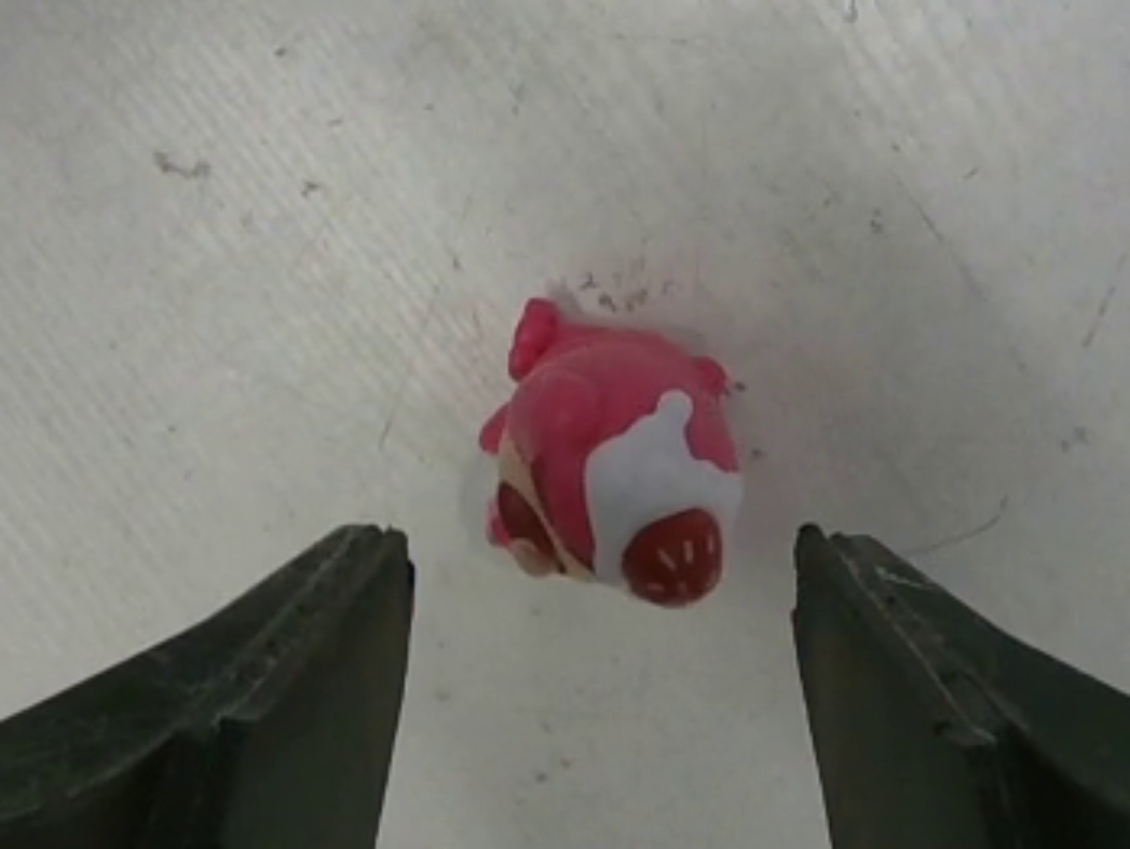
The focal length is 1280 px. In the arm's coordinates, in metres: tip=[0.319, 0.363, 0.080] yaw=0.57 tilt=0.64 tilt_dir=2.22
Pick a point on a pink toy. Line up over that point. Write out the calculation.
Pink toy: pixel (607, 439)
Going straight down, the gripper lands at: (588, 470)
Gap right in the picture ≈ 0.002 m
Gap up in the picture ≈ 0.003 m
Picture right, in the arm's axes = (cos(yaw), sin(yaw)) = (cos(0.57), sin(0.57)) = (0.842, 0.540)
Picture up, in the arm's axes = (-sin(yaw), cos(yaw)) = (-0.540, 0.842)
Move = gap right × picture right + gap up × picture up = 0.002 × (0.842, 0.540) + 0.003 × (-0.540, 0.842) = (0.000, 0.004) m
Target = tip + move = (0.319, 0.363) + (0.000, 0.004) = (0.319, 0.367) m
Length of the move = √(0.000² + 0.004²) = 0.004 m
Lined up before the move (within 0.02 m)? 0.004 < 0.02, so yes
